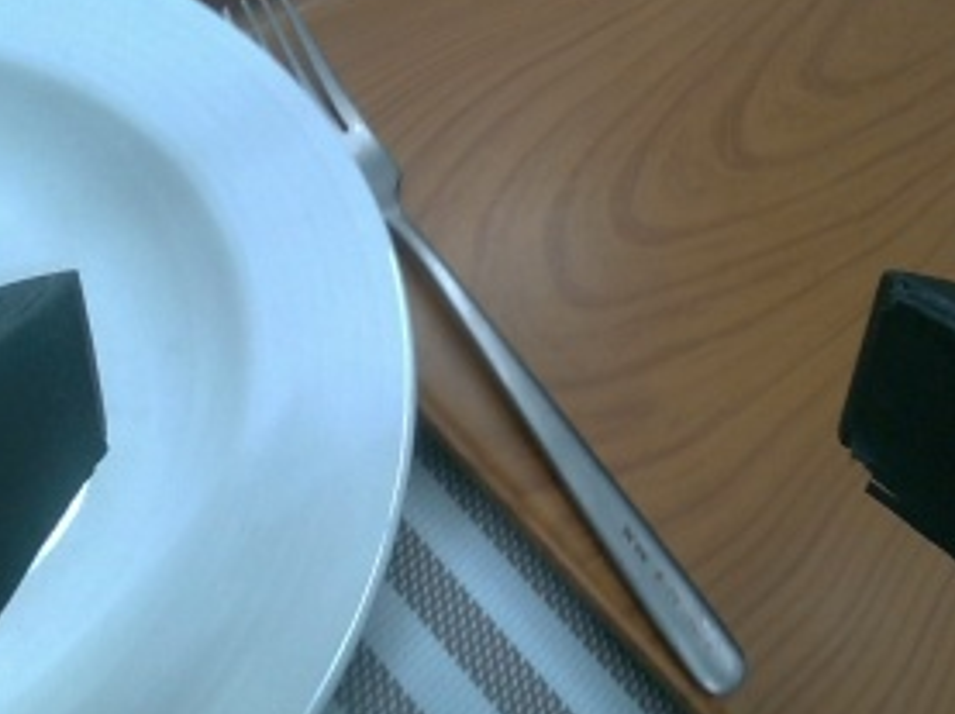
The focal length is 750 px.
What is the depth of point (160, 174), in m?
0.160
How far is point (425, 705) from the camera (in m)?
0.146
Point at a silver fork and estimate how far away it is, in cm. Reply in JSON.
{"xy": [684, 619], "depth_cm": 15.6}
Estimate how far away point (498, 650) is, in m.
0.153
